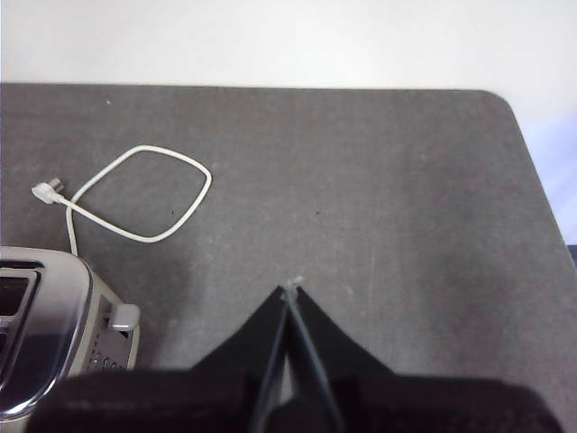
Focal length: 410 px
my fingertips and the lever knob at <123, 317>, less than 18 cm apart? No
which direction should the robot hand go, and how much, to face the toaster at <54, 325> straight on
Round it. Left by 21 cm, down by 15 cm
The toaster at <54, 325> — how far ahead of the fingertips along the approach axis? Round it. 18 cm
